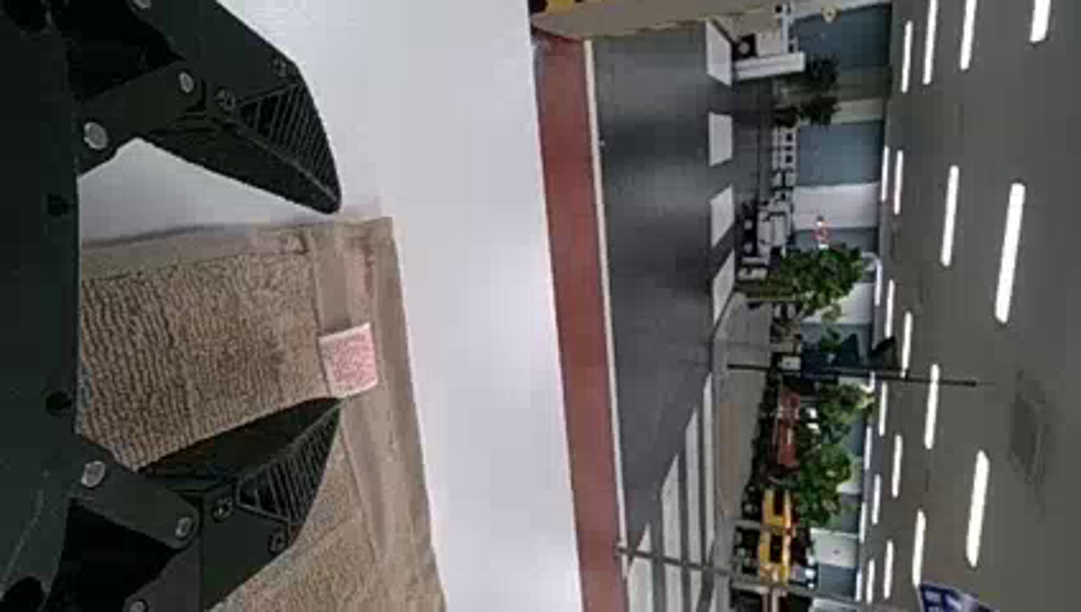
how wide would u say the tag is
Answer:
2.0 centimeters
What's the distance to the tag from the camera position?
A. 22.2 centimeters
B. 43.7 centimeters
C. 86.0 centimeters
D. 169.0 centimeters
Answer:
A.
